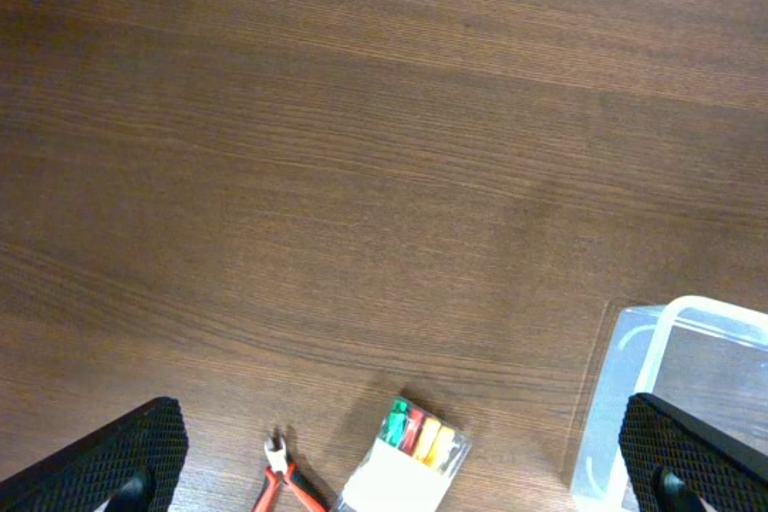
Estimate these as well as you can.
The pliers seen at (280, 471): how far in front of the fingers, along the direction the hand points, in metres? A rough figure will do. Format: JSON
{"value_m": 0.19}
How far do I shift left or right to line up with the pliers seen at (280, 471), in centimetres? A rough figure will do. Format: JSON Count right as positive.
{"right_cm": -10}
